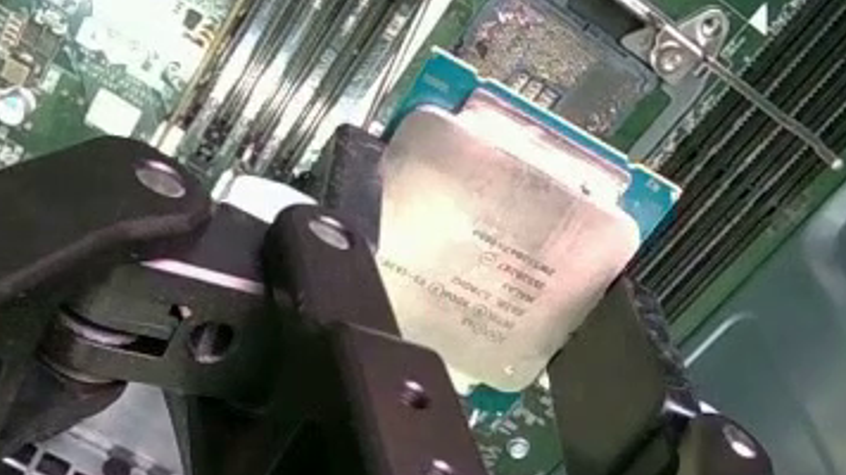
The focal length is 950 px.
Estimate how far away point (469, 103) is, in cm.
14.3
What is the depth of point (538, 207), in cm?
14.7
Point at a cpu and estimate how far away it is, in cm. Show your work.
Pixel: (509, 243)
Edges: (378, 168), (598, 300)
Span in pixels = √((598 − 378)² + (300 − 168)²) = 257 px
Real span ≈ 4.3 cm
Distance from the camera = focal length × real span ÷ span in pixels = 950 × 4.3 ÷ 257 = 15.9 cm
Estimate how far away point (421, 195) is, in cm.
14.6
